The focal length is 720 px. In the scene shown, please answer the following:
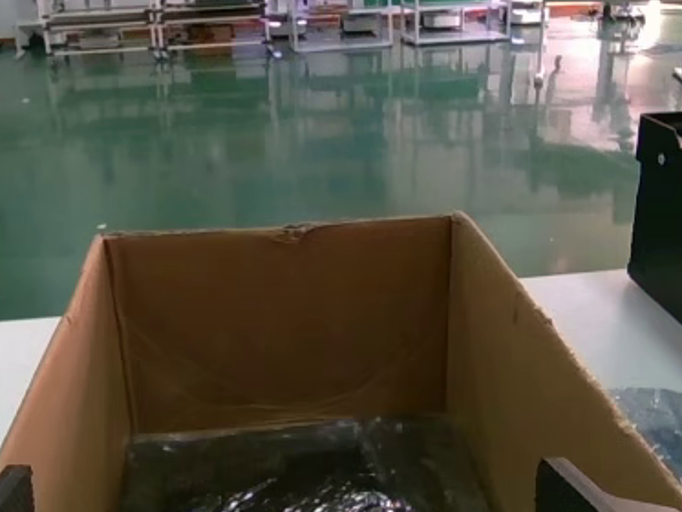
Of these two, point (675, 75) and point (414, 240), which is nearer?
point (414, 240)

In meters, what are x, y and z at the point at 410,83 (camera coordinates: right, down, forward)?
(0.509, -1.276, 5.286)

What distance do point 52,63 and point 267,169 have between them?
3.580m

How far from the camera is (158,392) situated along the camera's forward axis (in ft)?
1.661

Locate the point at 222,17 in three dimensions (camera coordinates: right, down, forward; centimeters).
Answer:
(-108.8, -219.3, 636.7)

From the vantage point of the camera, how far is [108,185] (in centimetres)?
335.0

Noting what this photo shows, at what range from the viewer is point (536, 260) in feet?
8.940

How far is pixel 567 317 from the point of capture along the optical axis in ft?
2.210

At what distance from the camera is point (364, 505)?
465 mm

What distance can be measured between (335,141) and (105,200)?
1409 mm

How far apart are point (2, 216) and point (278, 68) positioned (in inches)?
131.49

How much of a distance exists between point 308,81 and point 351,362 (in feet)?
16.697

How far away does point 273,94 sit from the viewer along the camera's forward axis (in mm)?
5050

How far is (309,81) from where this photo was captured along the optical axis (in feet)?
17.735

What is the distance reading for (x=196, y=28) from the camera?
6.525 m

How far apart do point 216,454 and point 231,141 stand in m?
3.670

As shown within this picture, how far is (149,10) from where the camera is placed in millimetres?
6294

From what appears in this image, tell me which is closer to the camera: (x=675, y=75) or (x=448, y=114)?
(x=448, y=114)

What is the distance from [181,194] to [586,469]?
122.48 inches

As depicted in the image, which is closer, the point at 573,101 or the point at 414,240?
the point at 414,240

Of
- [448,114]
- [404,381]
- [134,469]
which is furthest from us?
[448,114]

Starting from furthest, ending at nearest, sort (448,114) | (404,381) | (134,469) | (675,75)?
(675,75) > (448,114) > (404,381) > (134,469)

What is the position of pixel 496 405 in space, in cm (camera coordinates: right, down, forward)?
(8.7, 8.3, 42.9)
